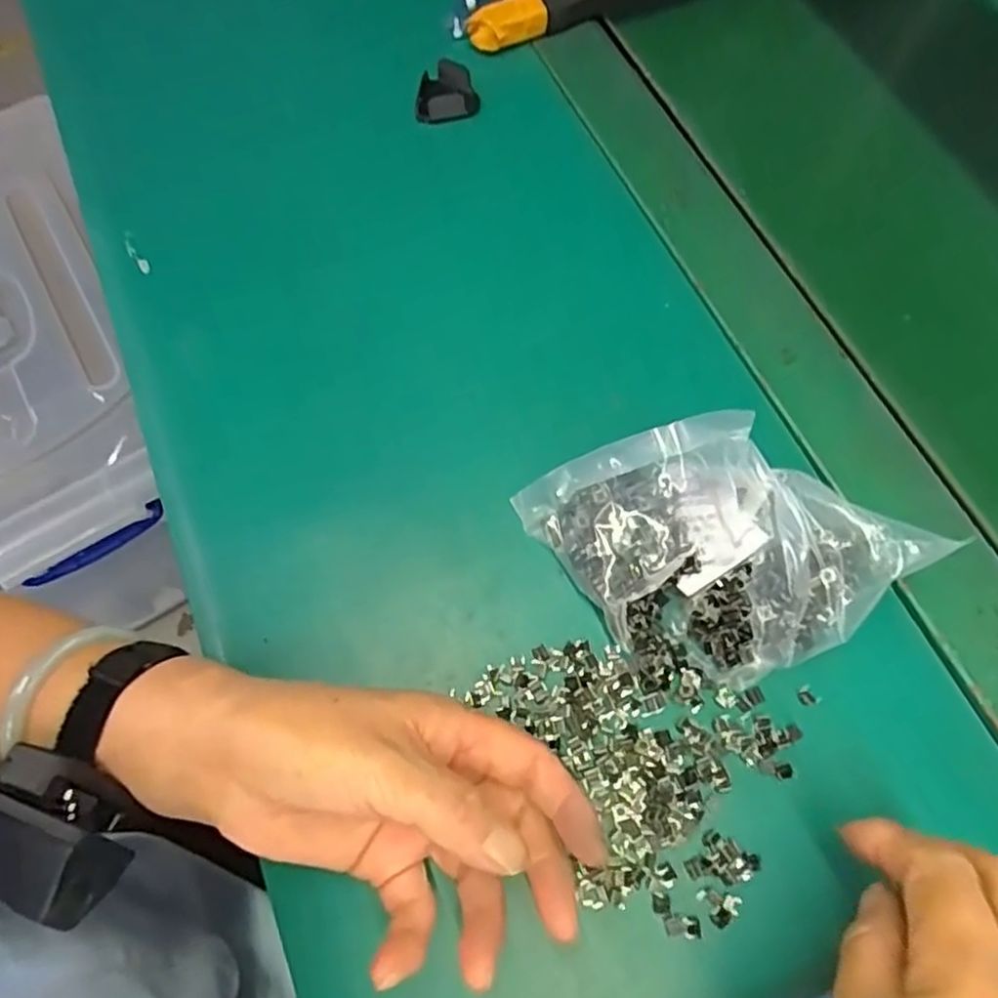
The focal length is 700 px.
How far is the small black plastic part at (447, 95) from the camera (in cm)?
44.2
